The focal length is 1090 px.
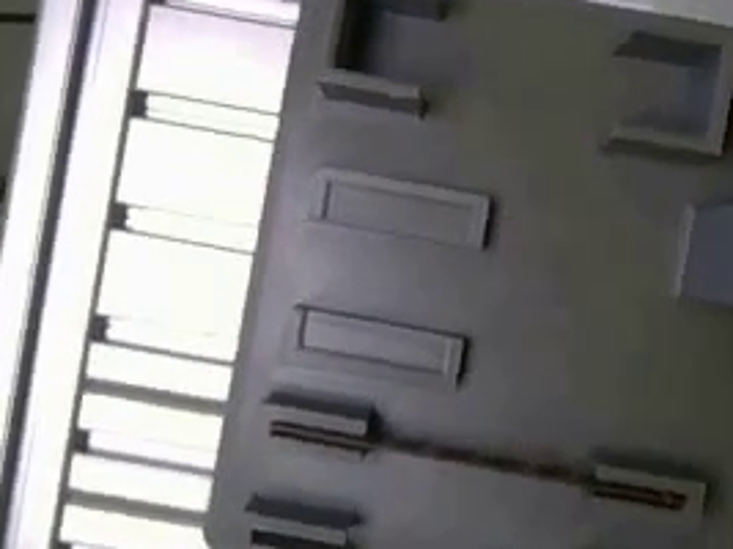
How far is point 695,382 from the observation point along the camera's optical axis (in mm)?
361

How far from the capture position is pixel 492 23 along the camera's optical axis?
1.197ft

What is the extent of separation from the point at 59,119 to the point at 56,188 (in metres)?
0.024

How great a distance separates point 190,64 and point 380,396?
0.431 feet

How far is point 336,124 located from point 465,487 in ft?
0.426

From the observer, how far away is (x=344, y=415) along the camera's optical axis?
0.350m

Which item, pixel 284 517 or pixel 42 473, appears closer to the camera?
pixel 284 517

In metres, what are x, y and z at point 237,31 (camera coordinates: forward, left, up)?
(0.377, 0.044, 0.084)

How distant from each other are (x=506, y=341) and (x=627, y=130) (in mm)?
83

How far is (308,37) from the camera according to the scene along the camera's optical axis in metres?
0.369

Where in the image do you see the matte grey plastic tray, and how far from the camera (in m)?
(544, 377), 0.364 m

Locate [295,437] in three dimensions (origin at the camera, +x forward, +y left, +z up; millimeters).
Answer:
(348, 22, -52)

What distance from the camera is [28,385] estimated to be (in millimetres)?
388

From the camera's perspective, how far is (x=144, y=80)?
0.380m

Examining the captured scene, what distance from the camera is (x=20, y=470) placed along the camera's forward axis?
389mm

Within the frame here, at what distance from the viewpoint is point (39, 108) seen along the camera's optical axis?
38.2cm

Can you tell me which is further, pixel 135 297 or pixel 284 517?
pixel 135 297

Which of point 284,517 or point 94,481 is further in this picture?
point 94,481
